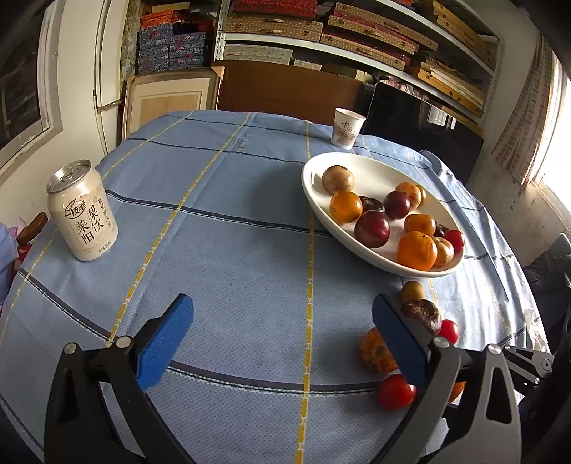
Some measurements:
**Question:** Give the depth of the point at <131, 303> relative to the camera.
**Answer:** 15 cm.

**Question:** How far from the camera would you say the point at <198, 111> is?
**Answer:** 52 cm.

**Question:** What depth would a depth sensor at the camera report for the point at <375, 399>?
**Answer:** 13 cm.

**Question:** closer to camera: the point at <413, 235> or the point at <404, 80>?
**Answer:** The point at <413, 235>.

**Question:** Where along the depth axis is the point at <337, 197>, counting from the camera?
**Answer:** 24 cm.

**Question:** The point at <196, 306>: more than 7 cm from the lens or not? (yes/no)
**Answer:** Yes.

